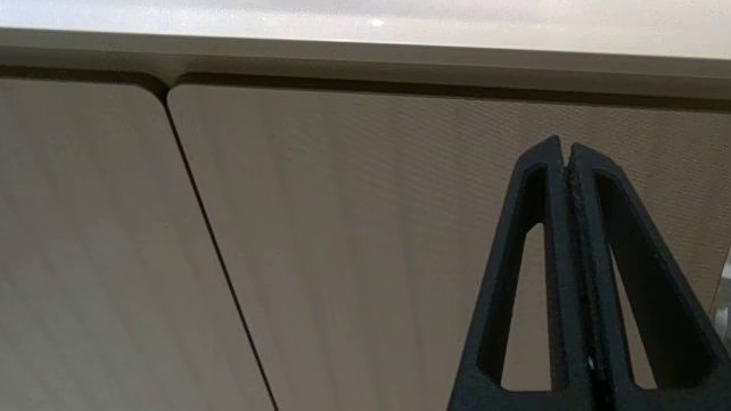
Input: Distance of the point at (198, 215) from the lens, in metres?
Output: 0.62 metres
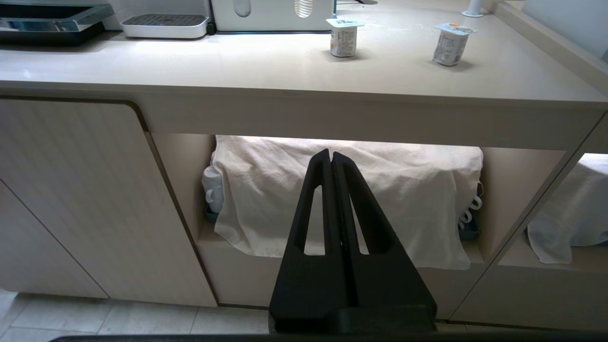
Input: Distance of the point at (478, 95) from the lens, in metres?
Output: 0.51 metres
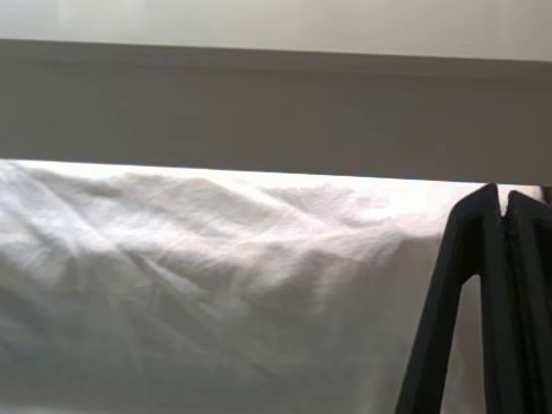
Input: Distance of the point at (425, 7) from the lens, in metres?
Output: 0.53 metres
